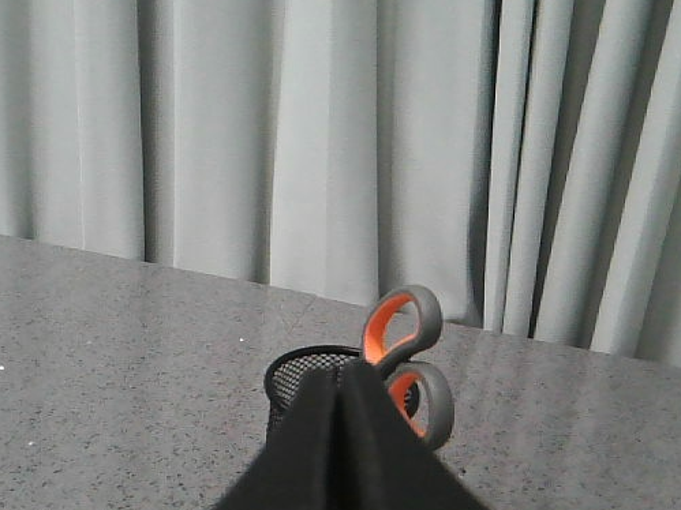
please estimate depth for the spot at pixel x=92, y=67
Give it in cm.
72.2 centimetres

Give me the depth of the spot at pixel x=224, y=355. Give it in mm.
600 millimetres

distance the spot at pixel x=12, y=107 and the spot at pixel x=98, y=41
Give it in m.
0.161 metres

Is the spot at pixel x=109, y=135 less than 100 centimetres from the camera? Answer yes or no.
Yes

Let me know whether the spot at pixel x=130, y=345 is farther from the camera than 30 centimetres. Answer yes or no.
Yes

